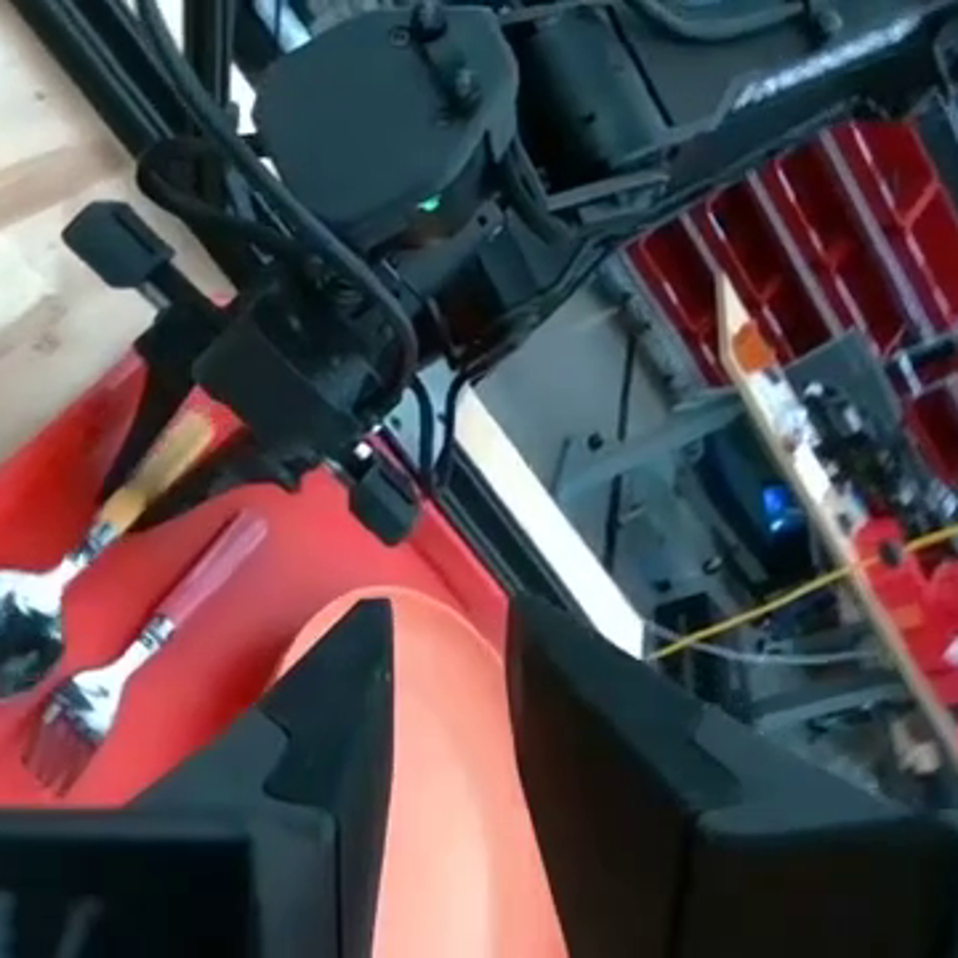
* **fingertip distance (the spoon at column 6, row 629) (meters):** 0.231
* **the fork at column 78, row 717 vertical offset from gripper line, end-effector frame (meters):** down: 0.131
* **the fork at column 78, row 717 L/R of the fingertips:** left
